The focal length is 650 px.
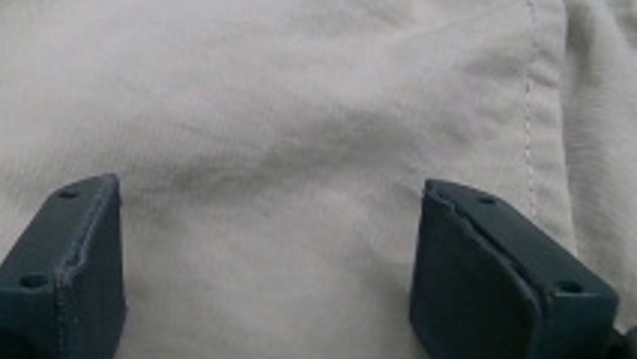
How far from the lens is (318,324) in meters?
0.097

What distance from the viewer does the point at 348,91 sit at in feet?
0.379

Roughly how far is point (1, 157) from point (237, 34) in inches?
1.89

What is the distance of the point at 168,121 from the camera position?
10.6 cm

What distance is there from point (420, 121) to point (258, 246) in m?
0.036

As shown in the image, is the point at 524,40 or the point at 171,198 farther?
the point at 524,40

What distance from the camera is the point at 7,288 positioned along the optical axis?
61mm

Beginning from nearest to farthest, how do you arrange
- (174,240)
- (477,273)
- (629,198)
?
(477,273) < (174,240) < (629,198)

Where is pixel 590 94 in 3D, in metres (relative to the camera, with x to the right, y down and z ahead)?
(0.049, -0.015, 0.128)

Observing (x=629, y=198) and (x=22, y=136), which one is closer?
(x=22, y=136)

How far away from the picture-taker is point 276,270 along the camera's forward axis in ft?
0.328

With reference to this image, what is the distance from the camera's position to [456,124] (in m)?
0.117

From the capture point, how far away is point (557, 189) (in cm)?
11.3

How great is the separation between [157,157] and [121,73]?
19mm

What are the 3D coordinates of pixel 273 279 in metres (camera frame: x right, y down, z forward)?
(-0.007, 0.015, 0.099)

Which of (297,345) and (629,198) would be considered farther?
(629,198)

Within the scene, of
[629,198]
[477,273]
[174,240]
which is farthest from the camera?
[629,198]

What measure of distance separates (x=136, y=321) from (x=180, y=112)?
1.39 inches

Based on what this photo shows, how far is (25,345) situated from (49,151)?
0.157 ft

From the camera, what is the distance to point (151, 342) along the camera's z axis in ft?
0.302

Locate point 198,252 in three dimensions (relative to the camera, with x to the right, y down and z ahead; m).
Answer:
(-0.019, 0.011, 0.100)

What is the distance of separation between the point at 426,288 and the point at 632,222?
0.053m

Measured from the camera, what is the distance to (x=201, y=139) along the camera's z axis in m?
0.105
